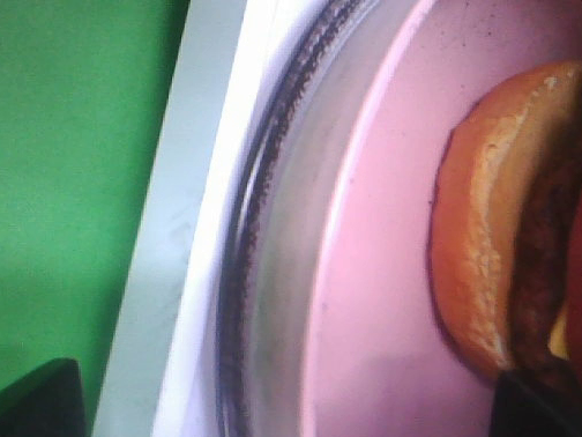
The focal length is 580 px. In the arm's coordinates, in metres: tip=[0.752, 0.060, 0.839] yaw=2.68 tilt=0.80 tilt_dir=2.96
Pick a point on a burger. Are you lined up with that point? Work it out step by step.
Burger: at (546, 222)
Going straight down, the gripper lands at: (228, 377)
Error right in the picture: about 0.068 m
Error up in the picture: about 0.036 m
Picture right, in the arm's axes = (cos(yaw), sin(yaw)) = (cos(2.68), sin(2.68)) = (-0.895, 0.445)
Picture up, in the arm's axes = (-sin(yaw), cos(yaw)) = (-0.445, -0.895)
Move = error right * picture right + error up * picture up = 0.068 * (-0.895, 0.445) + 0.036 * (-0.445, -0.895) = (-0.077, -0.002) m
New position = tip + move = (0.752, 0.060) + (-0.077, -0.002) = (0.675, 0.058) m
Length of the move = sqrt((-0.077)^2 + (-0.002)^2) = 0.077 m
Lined up (within 0.02 m)? 0.077 >= 0.02, so no
